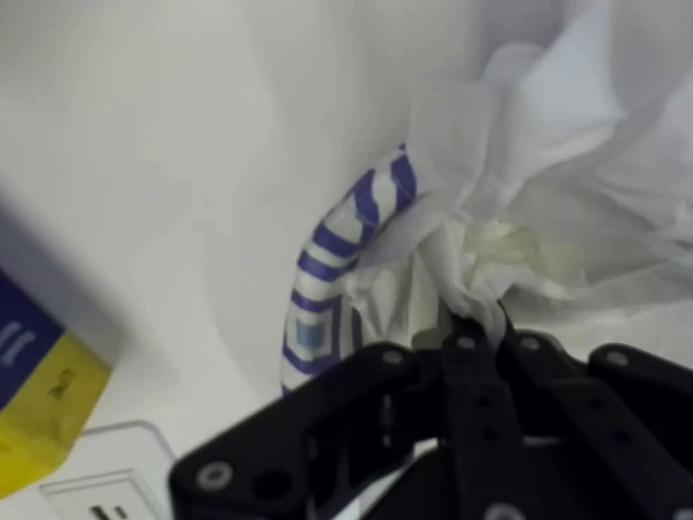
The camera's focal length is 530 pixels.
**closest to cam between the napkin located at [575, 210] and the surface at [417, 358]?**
The surface at [417, 358], it seems.

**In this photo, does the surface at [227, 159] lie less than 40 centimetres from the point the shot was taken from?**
yes

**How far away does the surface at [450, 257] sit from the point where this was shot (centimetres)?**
I'd estimate 14.7 centimetres.

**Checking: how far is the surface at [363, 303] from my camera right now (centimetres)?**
The depth is 16.5 centimetres.

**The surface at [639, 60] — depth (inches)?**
I'd estimate 5.4 inches.

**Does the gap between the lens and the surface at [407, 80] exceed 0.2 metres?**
no

